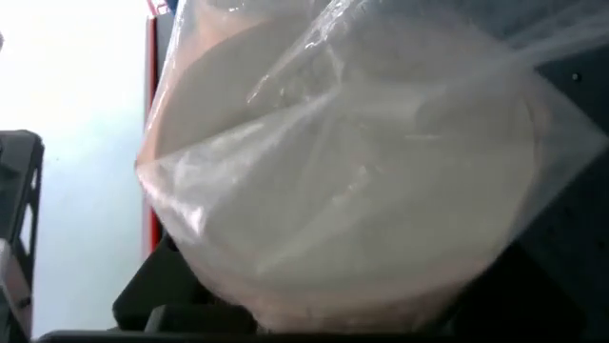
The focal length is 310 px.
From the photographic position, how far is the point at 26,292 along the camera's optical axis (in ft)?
1.289

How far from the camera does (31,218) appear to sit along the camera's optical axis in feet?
1.452

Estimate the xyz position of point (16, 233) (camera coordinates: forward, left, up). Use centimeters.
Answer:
(40.4, 37.3, -8.1)

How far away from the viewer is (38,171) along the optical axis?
0.482 metres

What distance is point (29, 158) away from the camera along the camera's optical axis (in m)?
0.475

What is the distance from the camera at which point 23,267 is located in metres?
0.402

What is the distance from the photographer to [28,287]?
39.9cm

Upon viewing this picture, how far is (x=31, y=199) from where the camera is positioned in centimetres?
44.9

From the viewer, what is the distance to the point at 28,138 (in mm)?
495

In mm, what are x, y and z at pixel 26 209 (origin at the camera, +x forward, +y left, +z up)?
(432, 387, -52)

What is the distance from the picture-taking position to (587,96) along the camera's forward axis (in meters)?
0.180
